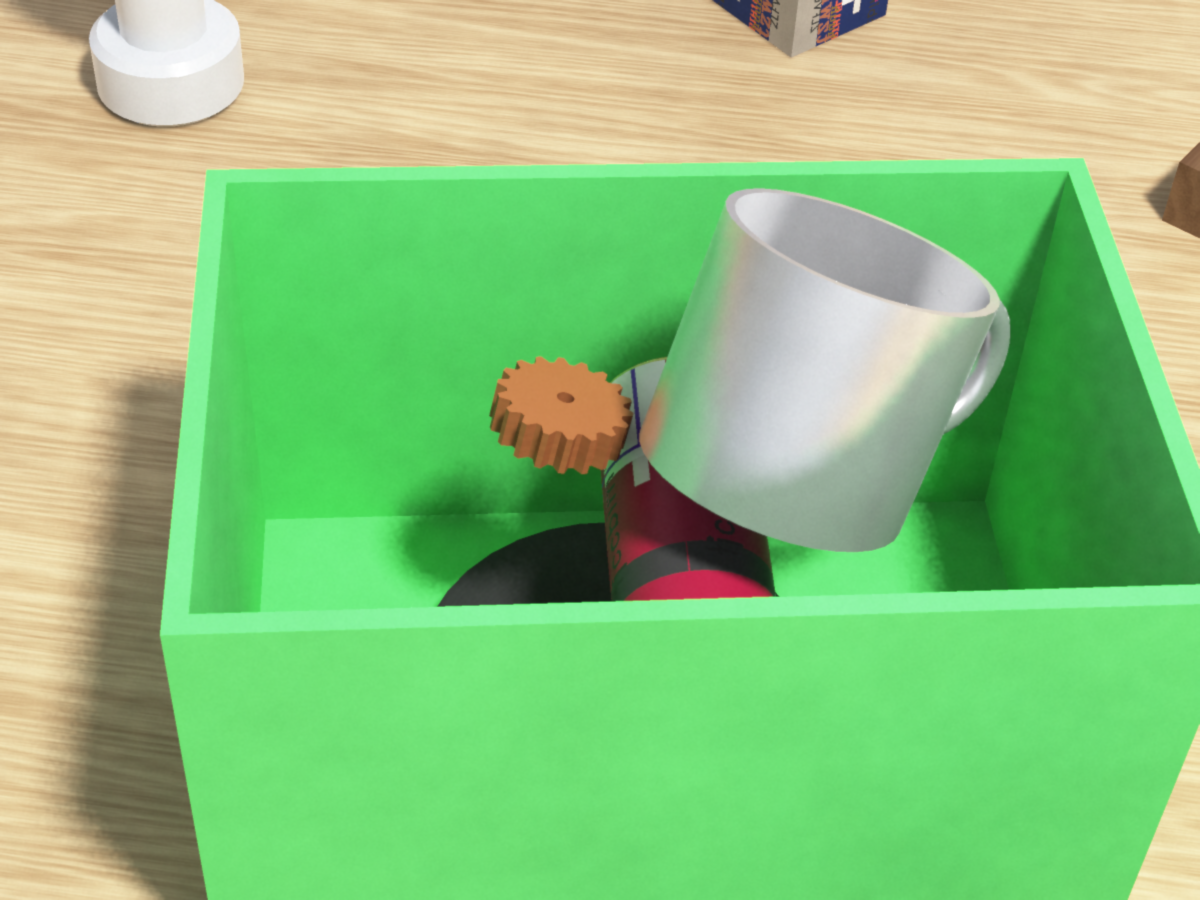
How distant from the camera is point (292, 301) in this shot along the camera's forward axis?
0.729m

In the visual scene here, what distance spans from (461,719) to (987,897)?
20.2cm

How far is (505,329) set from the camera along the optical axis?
74.6 centimetres

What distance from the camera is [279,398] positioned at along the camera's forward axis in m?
0.763

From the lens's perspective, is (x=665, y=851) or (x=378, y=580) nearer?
(x=665, y=851)

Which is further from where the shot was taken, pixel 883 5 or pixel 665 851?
pixel 883 5

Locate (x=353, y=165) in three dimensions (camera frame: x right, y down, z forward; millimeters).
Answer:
(-115, -133, 970)

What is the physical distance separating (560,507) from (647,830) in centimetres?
20.3

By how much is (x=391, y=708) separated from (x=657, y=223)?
21.4 centimetres

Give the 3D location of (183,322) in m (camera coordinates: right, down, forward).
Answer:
(-0.179, -0.055, 0.890)

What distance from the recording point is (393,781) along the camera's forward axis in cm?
61.1

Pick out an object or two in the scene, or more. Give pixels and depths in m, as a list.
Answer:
- gear [560,415]: 0.669 m

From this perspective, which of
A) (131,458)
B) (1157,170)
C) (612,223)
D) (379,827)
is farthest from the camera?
(1157,170)

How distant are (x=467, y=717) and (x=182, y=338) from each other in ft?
1.139

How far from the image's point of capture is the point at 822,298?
1.930 feet

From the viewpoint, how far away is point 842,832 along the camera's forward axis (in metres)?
0.647

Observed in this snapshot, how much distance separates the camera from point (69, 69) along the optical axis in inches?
39.90

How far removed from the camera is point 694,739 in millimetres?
606
